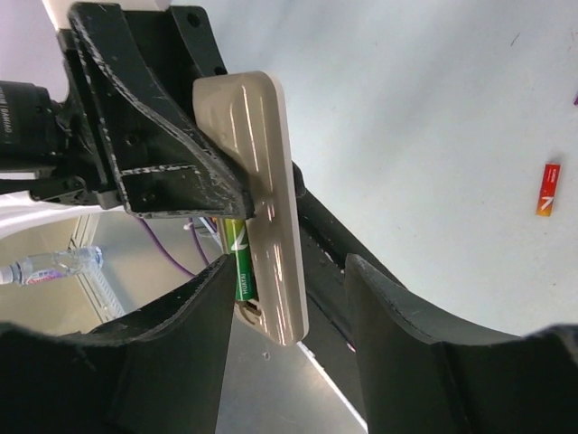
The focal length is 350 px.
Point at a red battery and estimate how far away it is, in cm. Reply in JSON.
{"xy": [553, 169], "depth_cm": 28.4}
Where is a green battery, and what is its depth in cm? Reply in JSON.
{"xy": [236, 230], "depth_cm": 16.2}
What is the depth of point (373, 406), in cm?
9.5
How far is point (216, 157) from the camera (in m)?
0.14
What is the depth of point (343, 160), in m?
0.41
